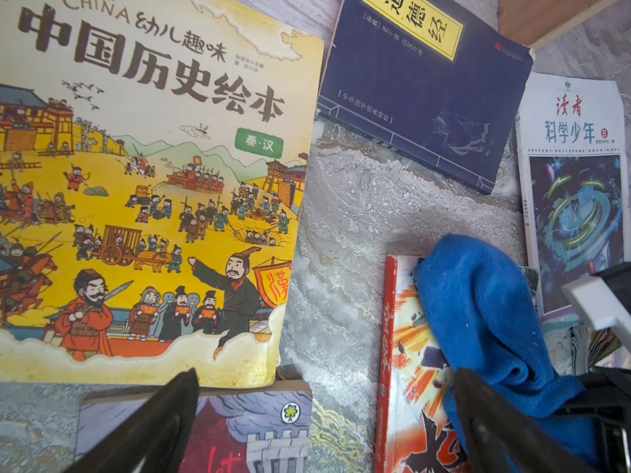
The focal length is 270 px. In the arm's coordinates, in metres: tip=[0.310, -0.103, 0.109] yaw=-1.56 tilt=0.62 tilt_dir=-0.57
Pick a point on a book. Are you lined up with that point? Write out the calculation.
Book: pixel (424, 77)
Going straight down, the gripper lands at: (279, 320)
Error right in the image: about 0.121 m
Error up in the image: about 0.176 m
Image right, in the arm's axes = (cos(yaw), sin(yaw)) = (cos(-1.56), sin(-1.56)) = (0.011, -1.000)
Image up, in the arm's axes = (-sin(yaw), cos(yaw)) = (1.000, 0.011)
Move = error right * image right + error up * image up = 0.121 * (0.011, -1.000) + 0.176 * (1.000, 0.011) = (0.177, -0.119) m
Goal = tip + move = (0.310, -0.103) + (0.177, -0.119) = (0.487, -0.222) m
Distance to move = sqrt(0.177^2 + (-0.119)^2) = 0.213 m
Lined up (within 0.02 m)? 0.213 >= 0.02, so no
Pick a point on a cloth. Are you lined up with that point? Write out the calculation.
Cloth: pixel (475, 294)
Going straight down, the gripper lands at: (279, 320)
Error right in the image: about 0.147 m
Error up in the image: about 0.009 m
Image right, in the arm's axes = (cos(yaw), sin(yaw)) = (cos(-1.56), sin(-1.56)) = (0.011, -1.000)
Image up, in the arm's axes = (-sin(yaw), cos(yaw)) = (1.000, 0.011)
Move = error right * image right + error up * image up = 0.147 * (0.011, -1.000) + 0.009 * (1.000, 0.011) = (0.011, -0.147) m
Goal = tip + move = (0.310, -0.103) + (0.011, -0.147) = (0.321, -0.250) m
Distance to move = sqrt(0.011^2 + (-0.147)^2) = 0.147 m
Lined up (within 0.02 m)? 0.147 >= 0.02, so no
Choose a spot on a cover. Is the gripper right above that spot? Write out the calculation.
Cover: pixel (569, 120)
Going straight down, the gripper lands at: (279, 320)
Error right in the image: about 0.335 m
Error up in the image: about 0.177 m
Image right, in the arm's axes = (cos(yaw), sin(yaw)) = (cos(-1.56), sin(-1.56)) = (0.011, -1.000)
Image up, in the arm's axes = (-sin(yaw), cos(yaw)) = (1.000, 0.011)
Move = error right * image right + error up * image up = 0.335 * (0.011, -1.000) + 0.177 * (1.000, 0.011) = (0.181, -0.333) m
Goal = tip + move = (0.310, -0.103) + (0.181, -0.333) = (0.491, -0.436) m
Distance to move = sqrt(0.181^2 + (-0.333)^2) = 0.379 m
Lined up (within 0.02 m)? 0.379 >= 0.02, so no
